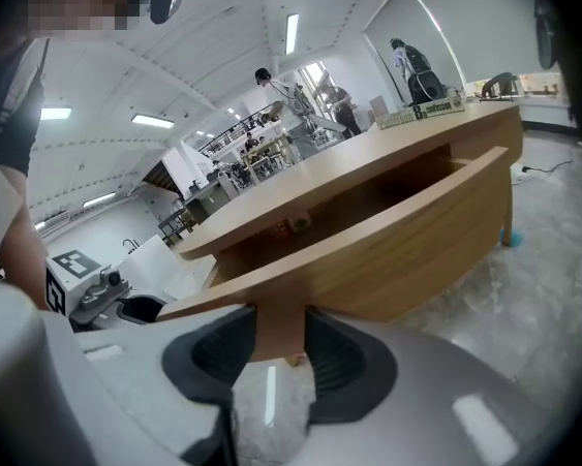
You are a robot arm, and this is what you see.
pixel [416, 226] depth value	9.2 centimetres
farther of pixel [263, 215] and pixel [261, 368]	pixel [261, 368]
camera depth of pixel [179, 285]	135.9 centimetres
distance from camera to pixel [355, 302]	10.3 centimetres
